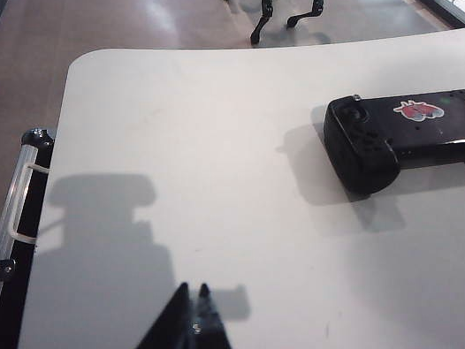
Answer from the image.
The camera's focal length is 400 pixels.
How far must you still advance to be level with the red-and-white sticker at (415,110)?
32.0 cm
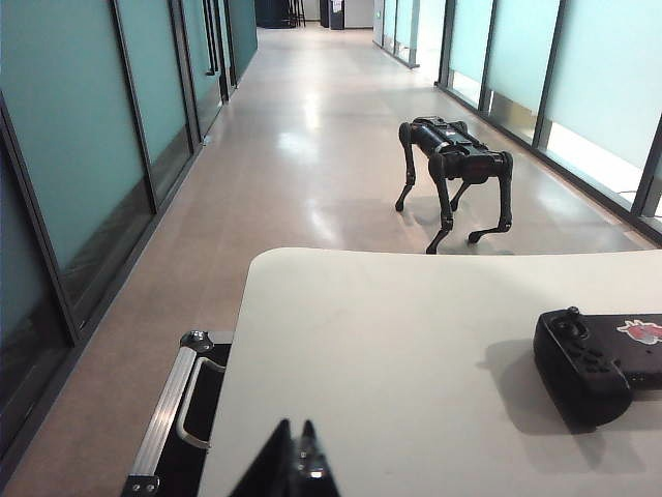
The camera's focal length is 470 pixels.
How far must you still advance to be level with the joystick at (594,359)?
21.9 cm
